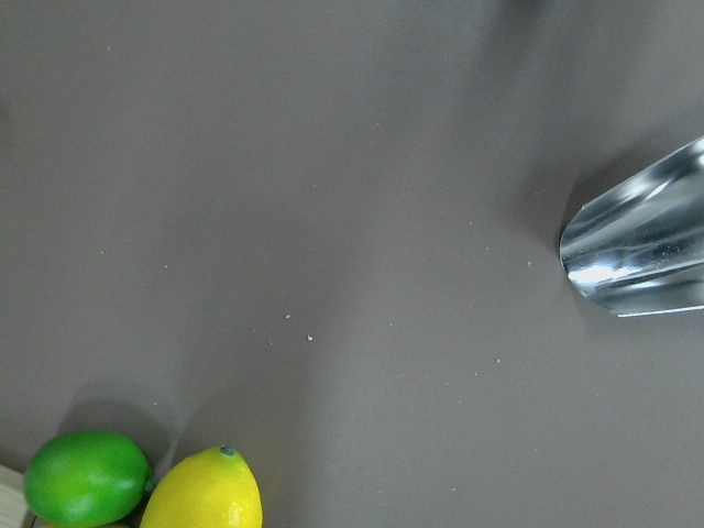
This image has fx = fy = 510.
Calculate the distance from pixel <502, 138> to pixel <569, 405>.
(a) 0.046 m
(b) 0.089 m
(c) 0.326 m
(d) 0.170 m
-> d
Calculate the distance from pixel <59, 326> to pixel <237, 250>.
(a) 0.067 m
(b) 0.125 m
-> b
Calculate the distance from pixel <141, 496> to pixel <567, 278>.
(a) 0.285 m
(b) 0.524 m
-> a
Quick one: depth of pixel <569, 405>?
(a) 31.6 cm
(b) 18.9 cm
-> a
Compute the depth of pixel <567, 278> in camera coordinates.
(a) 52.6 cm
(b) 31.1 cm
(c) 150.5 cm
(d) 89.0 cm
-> b
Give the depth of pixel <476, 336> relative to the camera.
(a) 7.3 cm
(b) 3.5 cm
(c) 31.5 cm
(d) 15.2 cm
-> c
